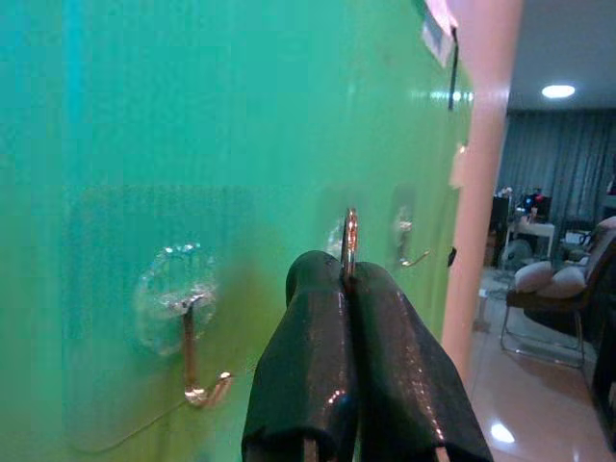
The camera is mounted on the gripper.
From this vantage point, how far off is point [341, 67] in mm? Roughly is fine. Say it as you would aloud. Answer: One hundred fifty millimetres.
Measure the straight-line distance from point [254, 243] to point [385, 188]. [mm] Roughly is fine. Say it as you would aloud. Answer: One hundred fifteen millimetres.
Is point [379, 225] nearer the camera than point [199, 203] is? Answer: No.
Estimate how far from the lens point [385, 188] is. [mm] Roughly is fine. Say it as you would aloud. Answer: Two hundred fourteen millimetres.
